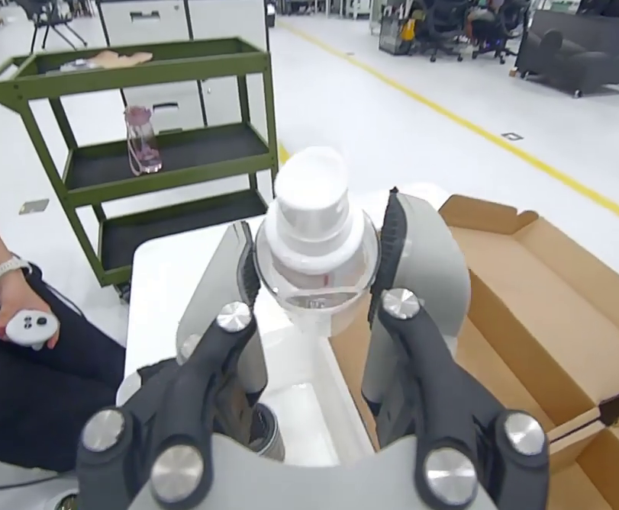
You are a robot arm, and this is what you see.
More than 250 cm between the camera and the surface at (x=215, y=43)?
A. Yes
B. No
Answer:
B.
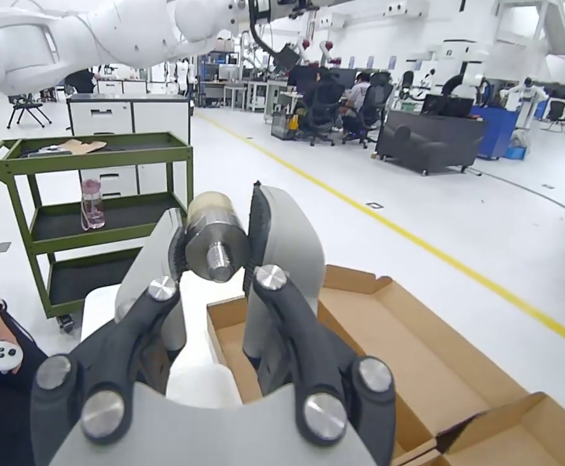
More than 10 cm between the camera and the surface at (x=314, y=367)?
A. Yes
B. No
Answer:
B.
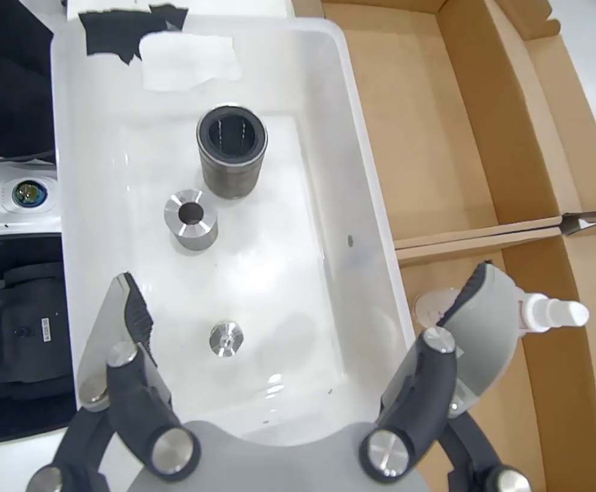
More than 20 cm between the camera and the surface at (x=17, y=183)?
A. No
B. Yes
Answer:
B.
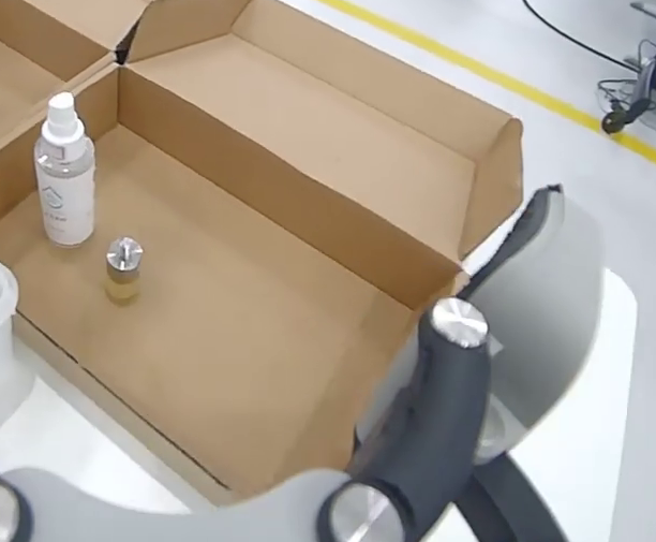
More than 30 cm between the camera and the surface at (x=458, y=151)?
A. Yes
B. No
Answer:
A.
